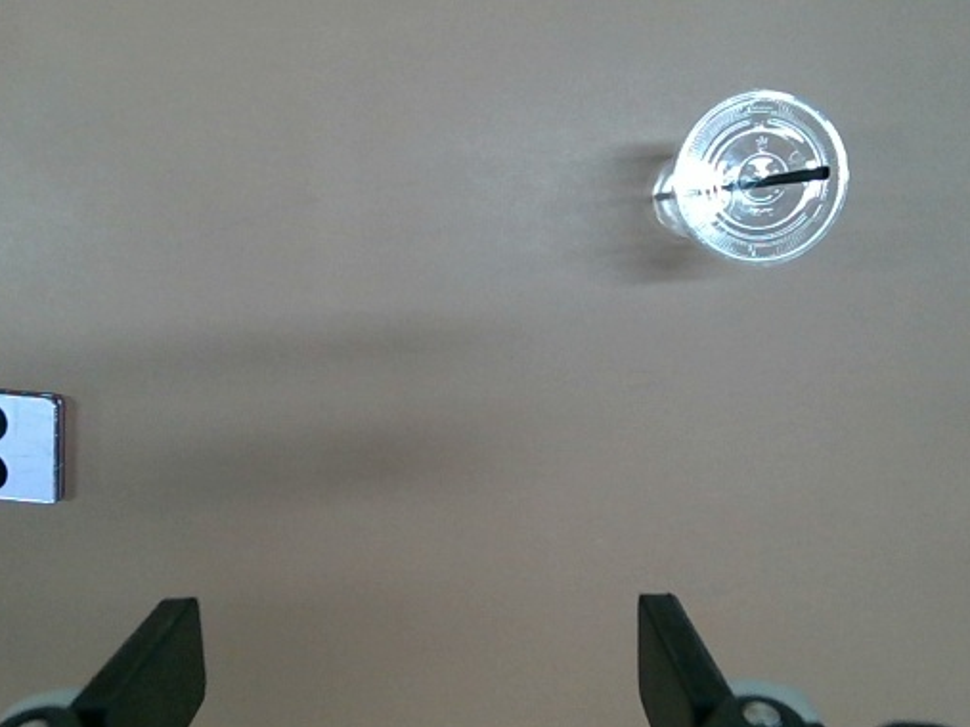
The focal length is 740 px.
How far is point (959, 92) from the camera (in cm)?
53.6
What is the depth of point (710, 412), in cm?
56.8
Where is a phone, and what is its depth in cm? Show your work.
Position in the image: (12, 429)
Edges: (13, 391), (13, 500)
Size in pixels = 500 - 391 = 109 px
Actual size ≈ 8.7 cm
Distance from the camera = focal length × actual size / size in pixels = 740 × 8.7 / 109 = 59.1 cm
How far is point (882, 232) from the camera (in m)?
0.549
